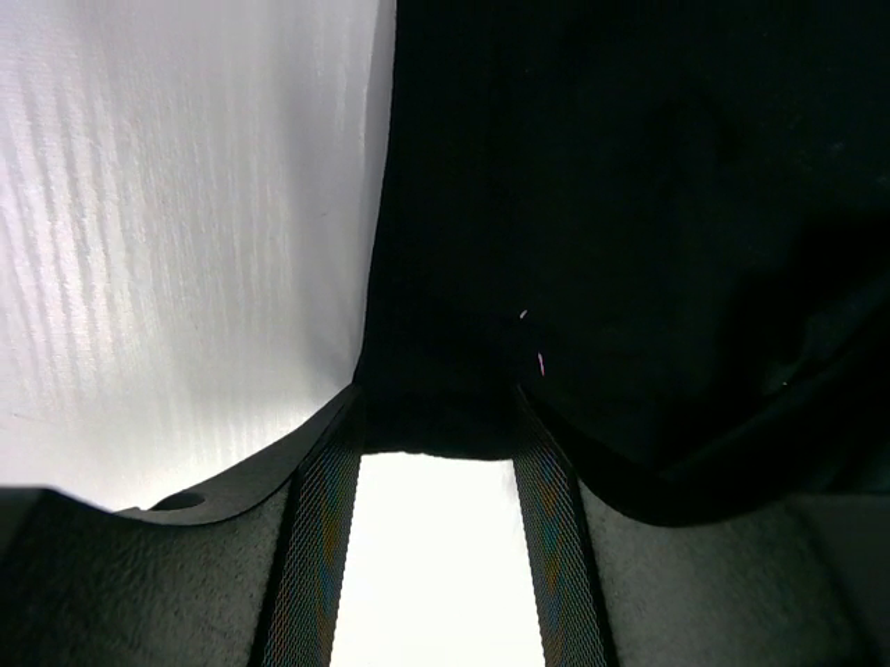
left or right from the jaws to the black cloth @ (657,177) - Right.
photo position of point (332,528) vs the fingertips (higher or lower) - Lower.
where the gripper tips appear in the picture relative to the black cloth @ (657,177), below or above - Below.
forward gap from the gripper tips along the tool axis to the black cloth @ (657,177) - 2.9 cm.
